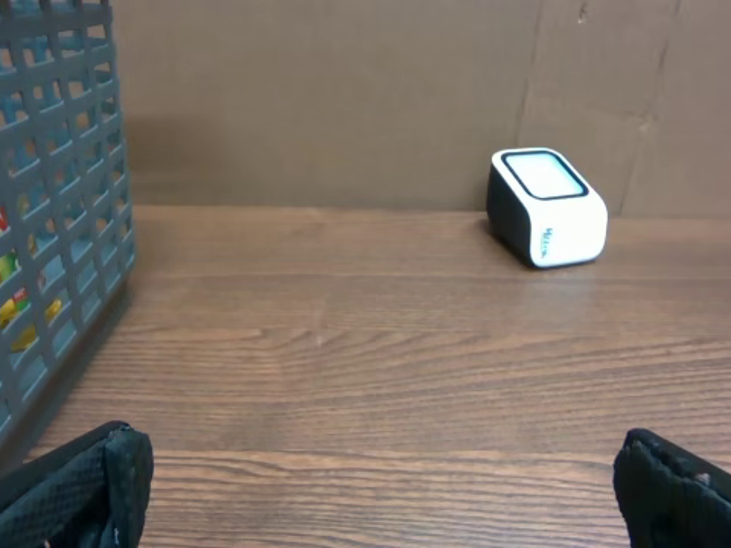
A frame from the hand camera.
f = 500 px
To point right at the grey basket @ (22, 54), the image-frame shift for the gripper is up.
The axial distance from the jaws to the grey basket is 19 centimetres.
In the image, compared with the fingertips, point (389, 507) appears lower.
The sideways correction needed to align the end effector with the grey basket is 17 centimetres left.
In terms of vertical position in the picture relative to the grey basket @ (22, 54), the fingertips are further down.
